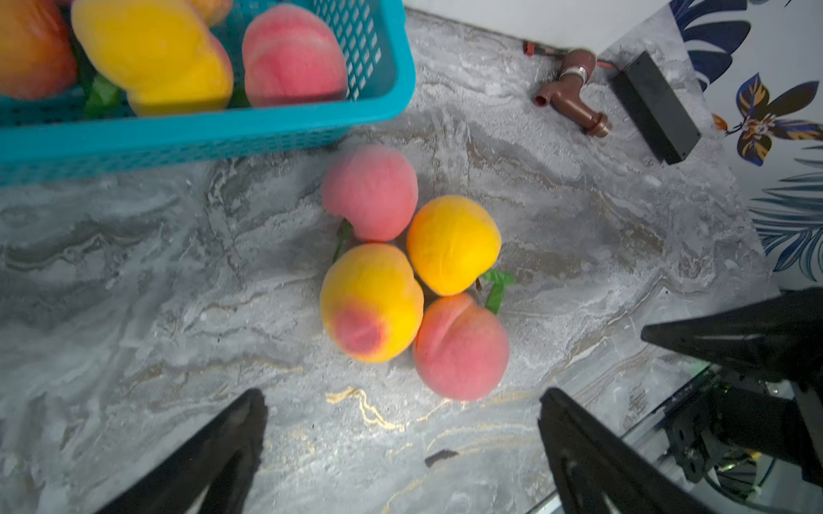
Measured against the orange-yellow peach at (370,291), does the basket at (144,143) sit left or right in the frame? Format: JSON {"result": "left"}
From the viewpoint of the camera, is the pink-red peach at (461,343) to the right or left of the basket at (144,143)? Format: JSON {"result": "right"}
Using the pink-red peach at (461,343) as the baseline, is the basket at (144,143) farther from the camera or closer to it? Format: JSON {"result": "closer"}
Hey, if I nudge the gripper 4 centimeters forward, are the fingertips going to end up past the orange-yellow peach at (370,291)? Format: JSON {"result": false}
